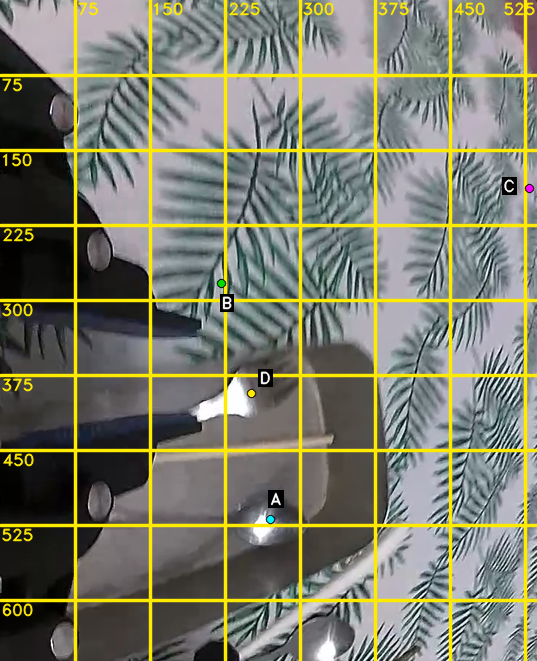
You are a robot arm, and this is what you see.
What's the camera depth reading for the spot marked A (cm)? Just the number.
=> 24.7
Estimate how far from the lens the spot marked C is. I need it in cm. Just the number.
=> 49.5
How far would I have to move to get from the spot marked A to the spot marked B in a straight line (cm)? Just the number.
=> 13.8
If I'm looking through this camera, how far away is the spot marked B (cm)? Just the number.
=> 26.4
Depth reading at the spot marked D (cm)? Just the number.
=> 25.2
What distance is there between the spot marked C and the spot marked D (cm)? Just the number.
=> 46.8
